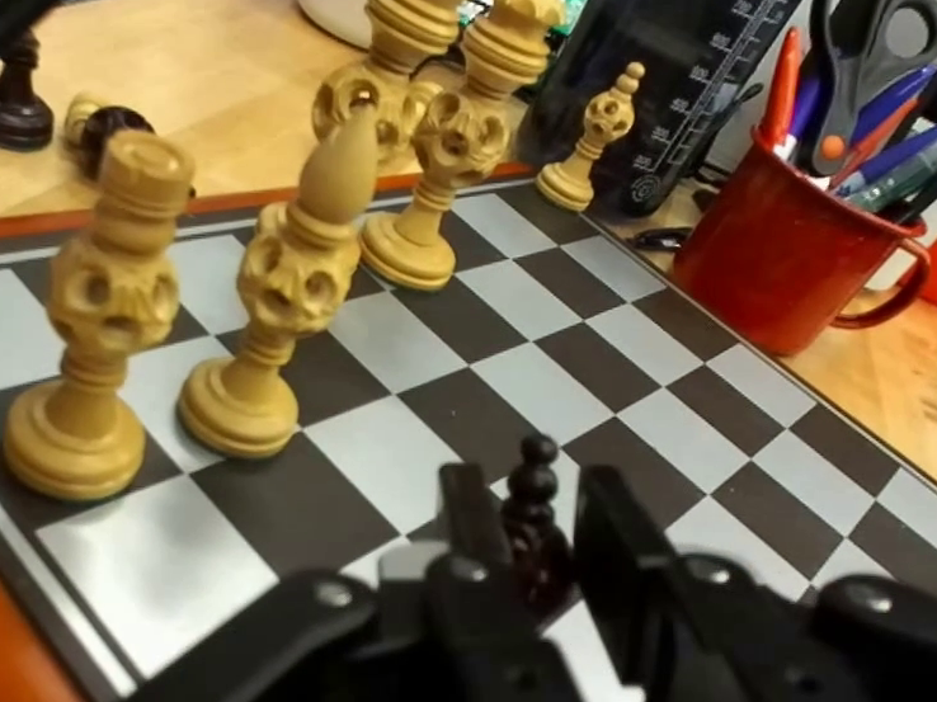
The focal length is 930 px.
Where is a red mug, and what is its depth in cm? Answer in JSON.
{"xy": [782, 254], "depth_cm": 42.9}
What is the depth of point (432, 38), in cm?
25.6
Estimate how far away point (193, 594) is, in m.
0.192
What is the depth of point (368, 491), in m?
0.237
